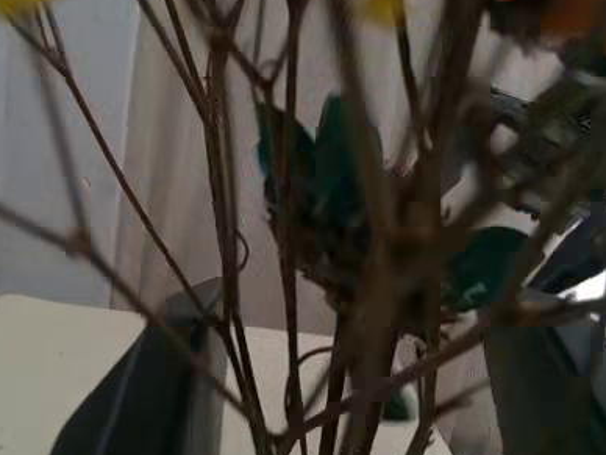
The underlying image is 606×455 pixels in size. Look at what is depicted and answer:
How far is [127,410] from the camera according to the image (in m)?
0.070

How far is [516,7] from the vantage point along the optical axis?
100 mm

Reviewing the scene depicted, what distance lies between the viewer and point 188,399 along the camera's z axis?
7.2 cm

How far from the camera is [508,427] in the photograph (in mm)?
92

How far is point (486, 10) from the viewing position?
0.320ft

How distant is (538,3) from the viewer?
0.084m

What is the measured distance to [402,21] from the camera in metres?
0.091
